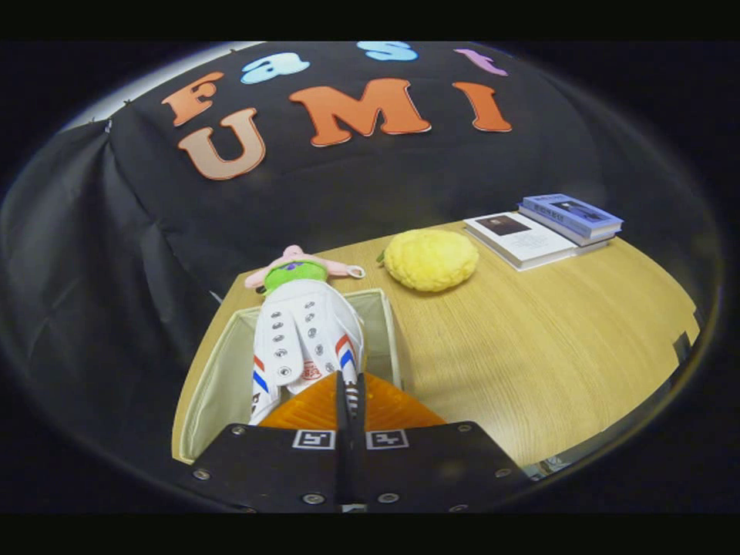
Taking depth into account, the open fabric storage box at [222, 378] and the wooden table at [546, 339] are 0.43 m apart.
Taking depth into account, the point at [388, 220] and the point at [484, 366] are 0.65 m apart.
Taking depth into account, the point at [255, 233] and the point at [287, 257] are 0.40 m apart.
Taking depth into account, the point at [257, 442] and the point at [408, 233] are 0.48 m apart.
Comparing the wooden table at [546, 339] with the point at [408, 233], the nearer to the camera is the wooden table at [546, 339].
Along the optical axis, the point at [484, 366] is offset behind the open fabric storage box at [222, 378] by 0.08 m.
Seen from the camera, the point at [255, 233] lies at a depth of 0.83 m.
